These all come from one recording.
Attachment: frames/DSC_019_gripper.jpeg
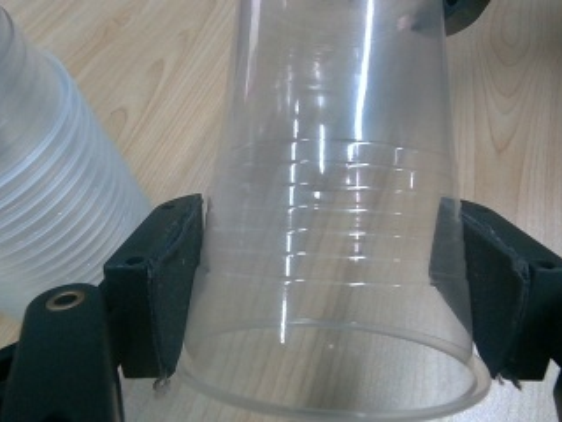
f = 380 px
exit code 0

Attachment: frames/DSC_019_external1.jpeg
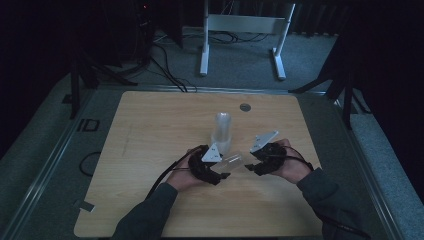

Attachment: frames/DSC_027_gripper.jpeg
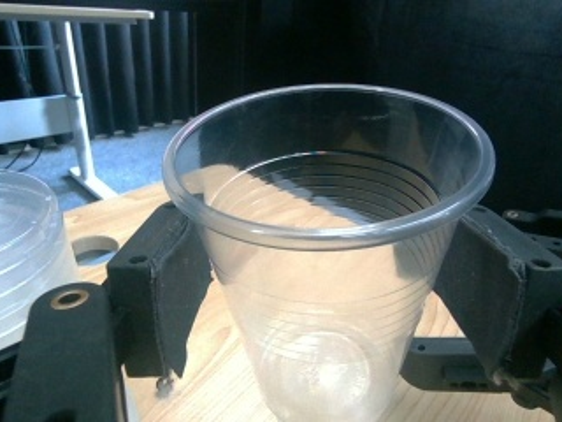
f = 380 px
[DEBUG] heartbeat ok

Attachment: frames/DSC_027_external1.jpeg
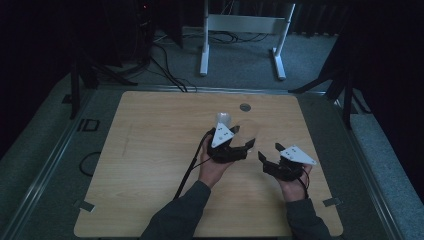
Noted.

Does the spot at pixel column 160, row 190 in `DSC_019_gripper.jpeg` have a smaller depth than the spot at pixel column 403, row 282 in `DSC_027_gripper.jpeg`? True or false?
false
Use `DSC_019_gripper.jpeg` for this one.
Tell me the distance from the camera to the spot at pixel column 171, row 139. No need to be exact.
22 centimetres
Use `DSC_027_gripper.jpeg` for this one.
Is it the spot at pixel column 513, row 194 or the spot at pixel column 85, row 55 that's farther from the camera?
the spot at pixel column 85, row 55
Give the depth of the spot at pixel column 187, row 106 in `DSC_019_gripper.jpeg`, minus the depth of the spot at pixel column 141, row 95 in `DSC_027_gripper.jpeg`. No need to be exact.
-209 centimetres
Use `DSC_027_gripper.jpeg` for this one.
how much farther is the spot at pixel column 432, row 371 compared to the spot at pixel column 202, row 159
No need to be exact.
5 centimetres
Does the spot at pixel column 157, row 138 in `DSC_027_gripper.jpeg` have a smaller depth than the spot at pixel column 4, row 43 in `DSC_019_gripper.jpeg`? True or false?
false
